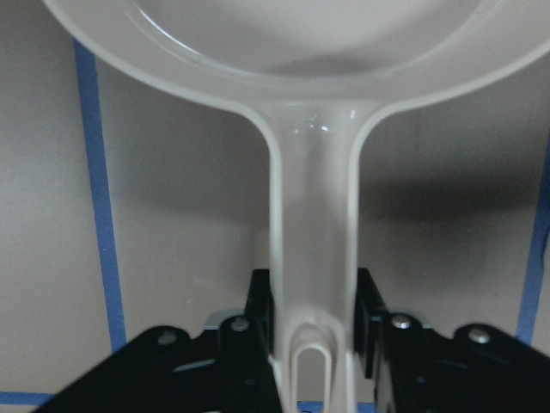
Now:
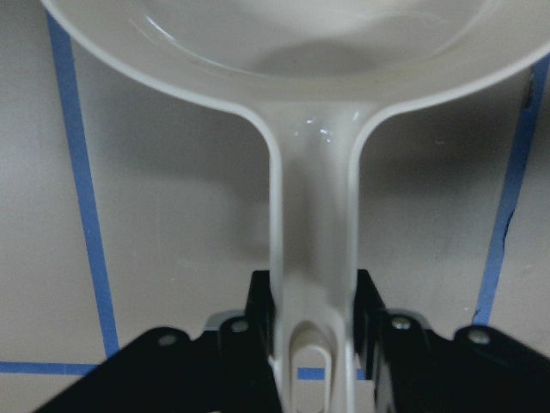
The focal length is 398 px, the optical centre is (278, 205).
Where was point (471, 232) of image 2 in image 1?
[506, 248]
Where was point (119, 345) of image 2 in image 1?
hidden
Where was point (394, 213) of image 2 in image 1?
[423, 228]
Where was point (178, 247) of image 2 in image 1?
[195, 266]
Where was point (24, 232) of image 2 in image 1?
[38, 251]
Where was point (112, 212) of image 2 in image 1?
[128, 229]
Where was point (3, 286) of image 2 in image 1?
[13, 308]
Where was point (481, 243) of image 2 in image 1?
[518, 260]
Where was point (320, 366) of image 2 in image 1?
hidden
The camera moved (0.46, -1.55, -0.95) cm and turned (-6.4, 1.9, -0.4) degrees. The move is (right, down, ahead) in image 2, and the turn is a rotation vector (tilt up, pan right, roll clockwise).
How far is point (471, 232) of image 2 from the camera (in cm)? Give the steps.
Same point in image 1: (506, 248)
Lens distortion: small
Corrected for the turn = (506, 248) rotated by (6.4, -1.9, 0.4) degrees = (487, 205)
Parallax in y = 205 - 232 = -27 px
Pixels from centre = 205 - 205 = 0 px
Depth = (focal length · move down - pixels from centre · move ahead) / parallax = (398 · (-1.55) - 0 · (-0.95)) / (-27) = (-616.9 - 0) / (-27) = -616.9 / (-27) = 22.8 cm
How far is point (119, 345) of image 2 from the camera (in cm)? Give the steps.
Same point in image 1: hidden, so can't triangulate
Estimated depth ≈ 25.1 cm
